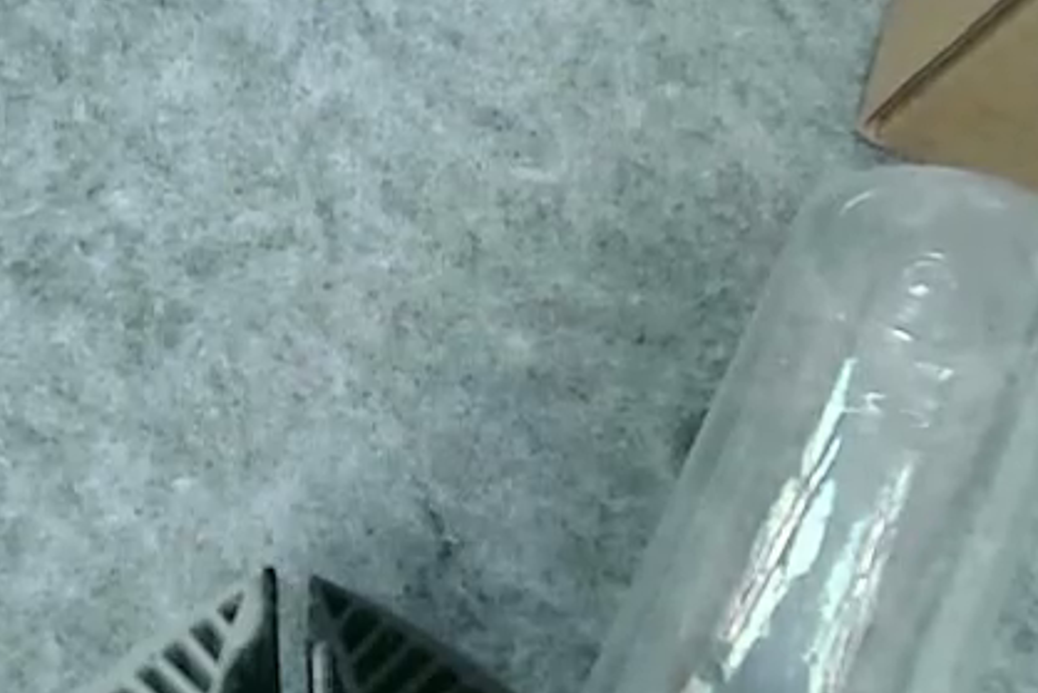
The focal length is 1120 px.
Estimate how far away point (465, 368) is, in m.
0.168
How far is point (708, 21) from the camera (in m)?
0.185
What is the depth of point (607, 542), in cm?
16.5
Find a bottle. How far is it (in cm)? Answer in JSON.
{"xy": [778, 674], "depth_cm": 15.1}
